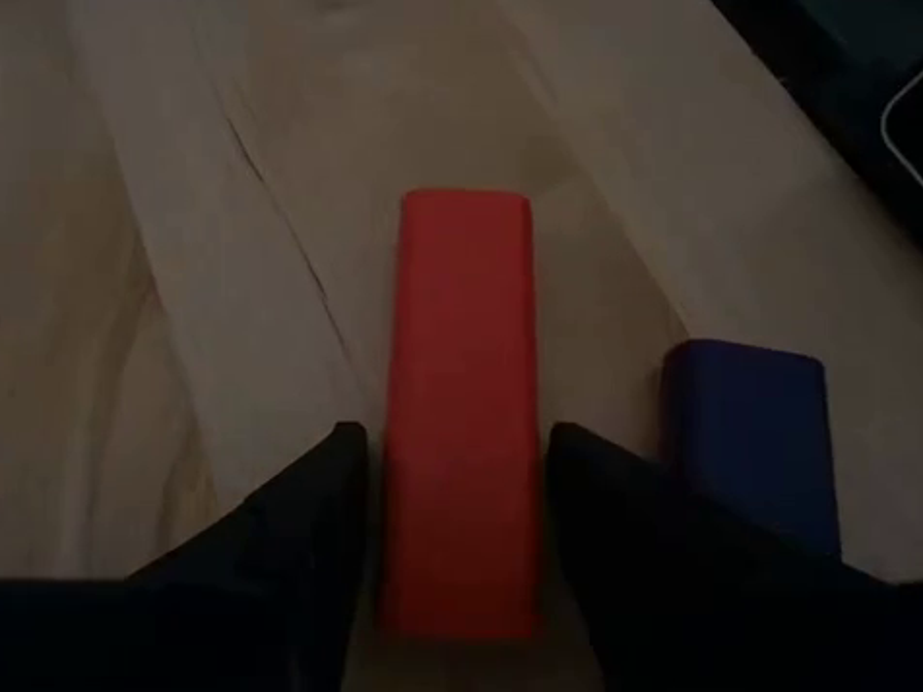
How wide is the red block at (462, 557) where the fingers would close on it (centimeters)?
Answer:
2.3 cm
I need the length of the red block at (462, 557). Measure in centimeters.
Answer:
7.1 cm
